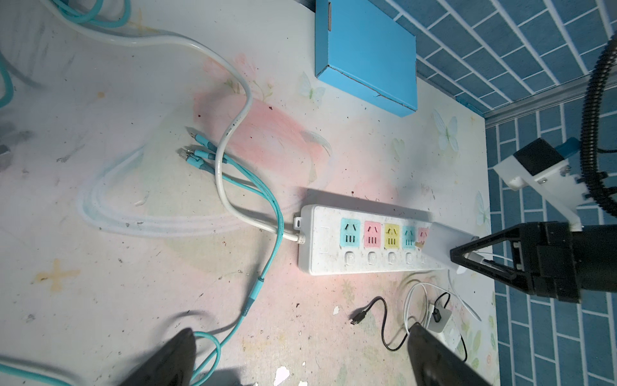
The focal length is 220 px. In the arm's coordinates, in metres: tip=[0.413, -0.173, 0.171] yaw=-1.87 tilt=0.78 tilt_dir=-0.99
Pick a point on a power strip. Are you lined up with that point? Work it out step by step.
Power strip: at (356, 242)
Spot straight below the gripper: (223, 273)
Offset right in the image ~ 0.159 m
Offset up in the image ~ 0.026 m
Image right, in the arm's axes = (cos(yaw), sin(yaw)) = (cos(-1.87), sin(-1.87)) = (-0.295, -0.956)
Image up, in the arm's axes = (-sin(yaw), cos(yaw)) = (0.956, -0.295)
Move = offset right * image right + offset up * image up = 0.159 * (-0.295, -0.956) + 0.026 * (0.956, -0.295) = (-0.022, -0.160) m
Target = tip + move = (0.413, -0.173) + (-0.022, -0.160) = (0.391, -0.333) m
Distance to move = sqrt((-0.022)**2 + (-0.160)**2) = 0.162 m
Lined up (within 0.02 m)? 0.162 >= 0.02, so no
